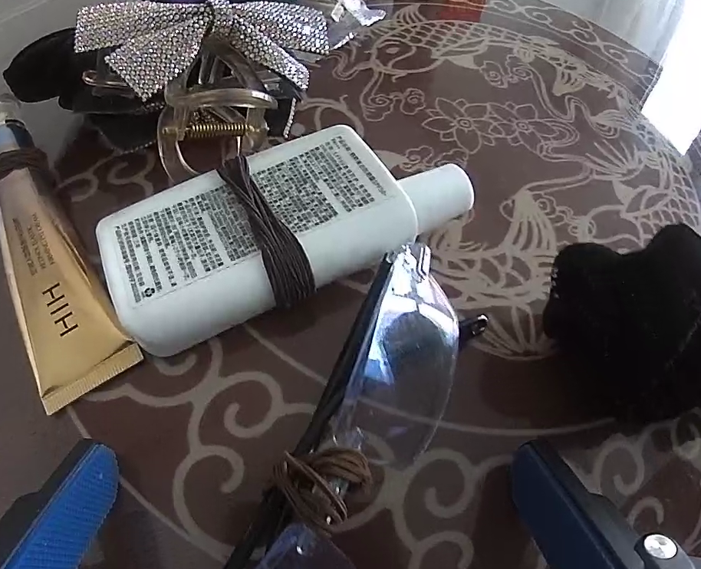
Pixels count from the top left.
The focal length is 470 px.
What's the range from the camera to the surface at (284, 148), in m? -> 0.140
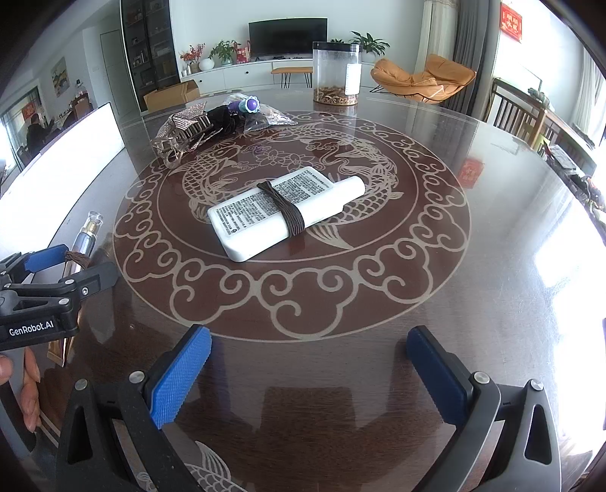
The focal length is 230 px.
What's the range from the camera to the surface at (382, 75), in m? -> 1.366
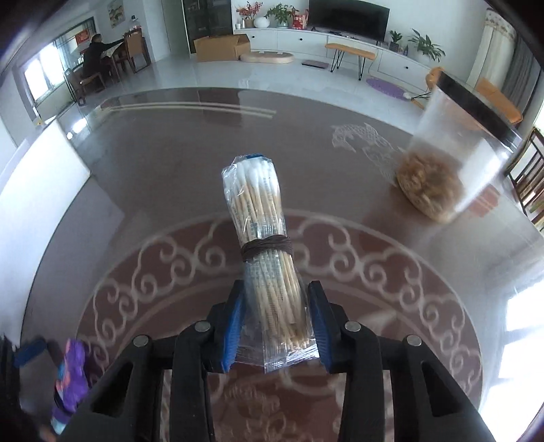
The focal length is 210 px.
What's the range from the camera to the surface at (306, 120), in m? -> 0.205
